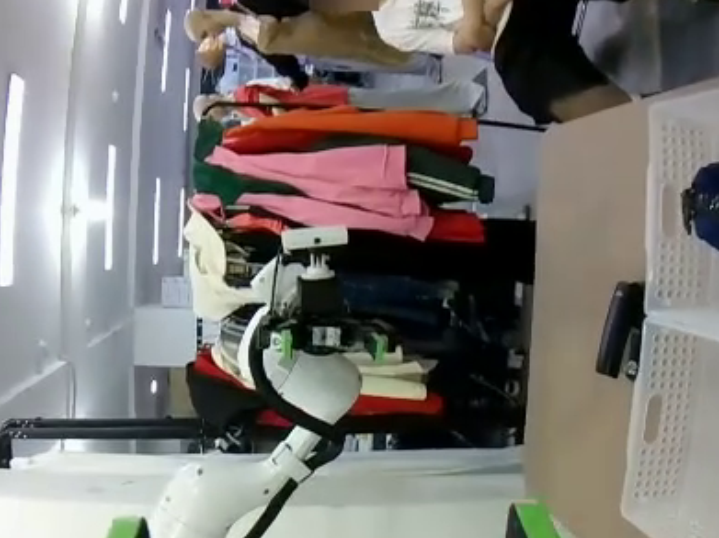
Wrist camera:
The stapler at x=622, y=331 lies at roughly 73 cm from the camera.
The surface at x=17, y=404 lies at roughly 309 cm from the camera.
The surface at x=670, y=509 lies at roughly 62 cm from the camera.
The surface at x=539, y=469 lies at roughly 100 cm from the camera.
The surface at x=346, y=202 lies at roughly 190 cm from the camera.
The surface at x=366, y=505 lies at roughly 196 cm from the camera.
